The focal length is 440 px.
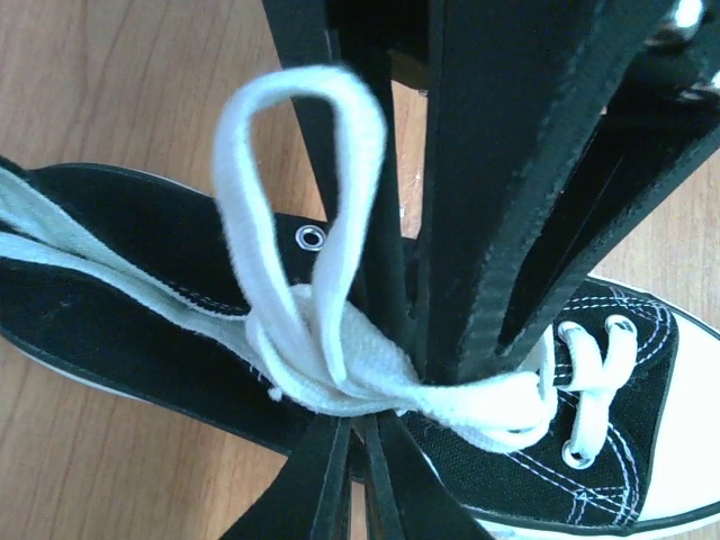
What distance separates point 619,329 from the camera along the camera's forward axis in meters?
0.130

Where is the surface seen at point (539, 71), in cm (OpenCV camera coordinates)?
(1.7, -1.9, 4.0)

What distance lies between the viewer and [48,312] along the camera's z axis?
109 mm

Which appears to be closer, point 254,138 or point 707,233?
point 254,138

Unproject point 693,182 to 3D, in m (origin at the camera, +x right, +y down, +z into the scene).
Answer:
(0.156, -0.041, 0.201)

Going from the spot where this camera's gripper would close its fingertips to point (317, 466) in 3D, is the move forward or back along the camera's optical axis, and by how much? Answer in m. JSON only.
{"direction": "back", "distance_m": 0.030}

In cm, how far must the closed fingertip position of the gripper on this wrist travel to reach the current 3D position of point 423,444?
4.2

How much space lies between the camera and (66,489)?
5.21 inches

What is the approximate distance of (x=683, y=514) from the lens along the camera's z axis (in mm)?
135

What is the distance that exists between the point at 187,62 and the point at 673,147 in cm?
16.0

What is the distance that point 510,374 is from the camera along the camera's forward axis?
0.074m

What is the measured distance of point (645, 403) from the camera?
13.3cm

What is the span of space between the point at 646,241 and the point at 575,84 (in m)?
0.184

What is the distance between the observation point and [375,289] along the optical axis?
7.7 cm

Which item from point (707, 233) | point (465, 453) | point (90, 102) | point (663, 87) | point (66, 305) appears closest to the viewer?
point (663, 87)

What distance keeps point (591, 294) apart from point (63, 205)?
0.146 meters

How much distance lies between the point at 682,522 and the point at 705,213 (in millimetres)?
136

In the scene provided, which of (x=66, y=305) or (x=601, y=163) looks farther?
(x=66, y=305)

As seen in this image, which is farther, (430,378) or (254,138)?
(254,138)

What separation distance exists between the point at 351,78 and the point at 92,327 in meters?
0.091

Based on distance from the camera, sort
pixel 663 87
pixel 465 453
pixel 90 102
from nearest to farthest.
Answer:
pixel 663 87 < pixel 465 453 < pixel 90 102

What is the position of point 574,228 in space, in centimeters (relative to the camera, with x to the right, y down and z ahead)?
(3.7, -0.7, 7.4)

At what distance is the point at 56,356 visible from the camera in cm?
11.0

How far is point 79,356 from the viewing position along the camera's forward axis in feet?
0.362

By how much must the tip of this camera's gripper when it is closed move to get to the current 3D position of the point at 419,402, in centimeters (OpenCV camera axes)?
(0.9, -1.4, -2.5)

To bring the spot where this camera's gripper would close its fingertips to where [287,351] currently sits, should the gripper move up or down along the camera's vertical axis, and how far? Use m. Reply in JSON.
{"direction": "up", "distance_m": 0.021}
